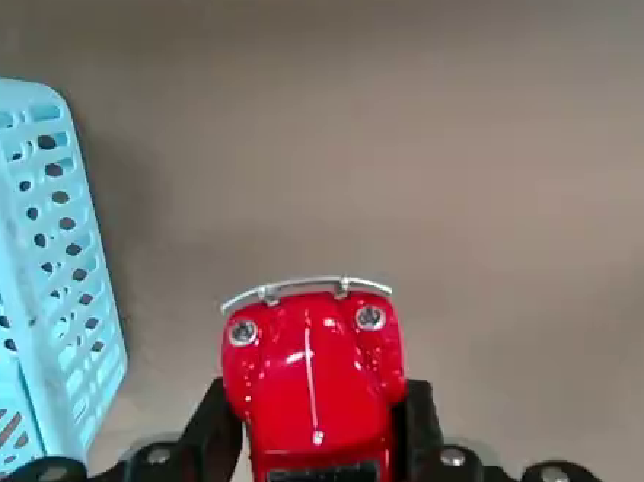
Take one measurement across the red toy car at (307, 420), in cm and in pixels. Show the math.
Physical size ~ 3.4 cm
Endpoints: (242, 420), (391, 420)
Apparent size = 391 - 242 = 149 px
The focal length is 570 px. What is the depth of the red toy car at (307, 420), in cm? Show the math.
Depth = focal length * physical size / apparent size = 570 * 3.4 / 149 = 13.0 cm
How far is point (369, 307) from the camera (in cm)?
13.9
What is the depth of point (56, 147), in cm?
39.2
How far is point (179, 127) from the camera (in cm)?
43.4
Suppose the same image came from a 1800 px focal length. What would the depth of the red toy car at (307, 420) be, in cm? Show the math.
Depth = focal length * physical size / apparent size = 1800 * 3.4 / 149 = 41.1 cm
